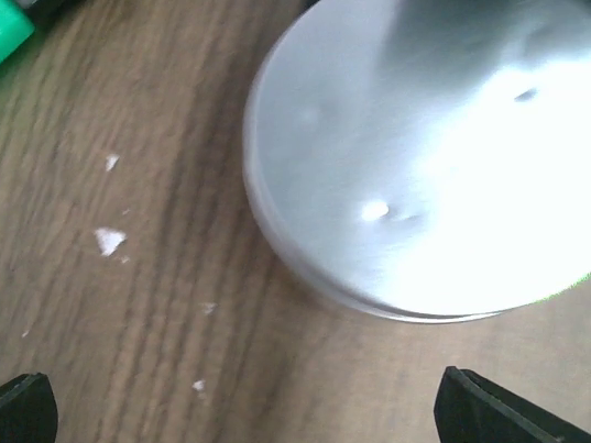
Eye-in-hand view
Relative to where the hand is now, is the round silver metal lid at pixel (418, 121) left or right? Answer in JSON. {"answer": "right"}
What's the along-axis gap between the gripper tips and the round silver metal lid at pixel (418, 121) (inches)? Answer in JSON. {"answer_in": 1.2}
